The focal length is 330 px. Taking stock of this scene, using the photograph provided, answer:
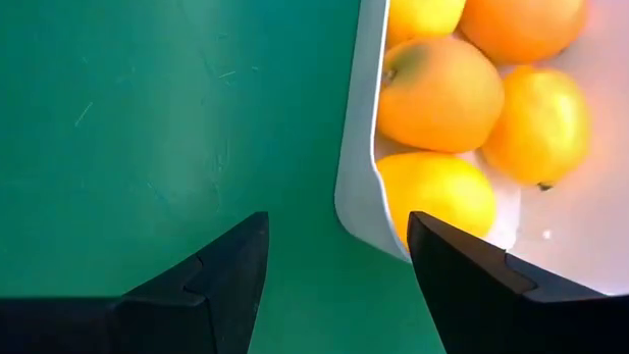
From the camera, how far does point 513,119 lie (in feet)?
0.556

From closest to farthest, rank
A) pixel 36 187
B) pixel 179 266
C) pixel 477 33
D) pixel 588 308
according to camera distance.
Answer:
1. pixel 588 308
2. pixel 179 266
3. pixel 36 187
4. pixel 477 33

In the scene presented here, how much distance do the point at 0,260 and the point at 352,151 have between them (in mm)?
169

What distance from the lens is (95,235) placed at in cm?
15.9

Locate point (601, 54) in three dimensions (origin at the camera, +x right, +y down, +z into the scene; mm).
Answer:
(168, -71, 189)

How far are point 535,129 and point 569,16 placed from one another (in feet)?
0.220

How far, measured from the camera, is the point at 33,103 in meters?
0.159

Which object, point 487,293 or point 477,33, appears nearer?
point 487,293

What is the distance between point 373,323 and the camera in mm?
185

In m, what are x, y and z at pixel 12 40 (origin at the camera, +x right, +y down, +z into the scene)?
(-0.147, -0.067, 0.161)

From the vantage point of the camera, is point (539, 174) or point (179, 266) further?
point (539, 174)

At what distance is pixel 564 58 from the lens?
0.196 meters

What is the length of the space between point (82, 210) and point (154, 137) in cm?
4.9

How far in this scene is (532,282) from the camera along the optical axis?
0.208 feet

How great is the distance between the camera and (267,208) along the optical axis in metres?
0.179

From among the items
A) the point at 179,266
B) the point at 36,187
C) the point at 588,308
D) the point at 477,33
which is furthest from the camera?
the point at 477,33

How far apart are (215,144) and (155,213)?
1.83 inches

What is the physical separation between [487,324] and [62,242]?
178 mm

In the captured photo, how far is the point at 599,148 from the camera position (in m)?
0.181

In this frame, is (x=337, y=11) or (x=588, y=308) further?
(x=337, y=11)

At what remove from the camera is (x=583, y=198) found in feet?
0.595

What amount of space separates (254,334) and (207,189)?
0.259 feet

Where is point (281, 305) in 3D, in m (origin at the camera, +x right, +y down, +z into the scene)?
(-0.017, 0.068, 0.175)
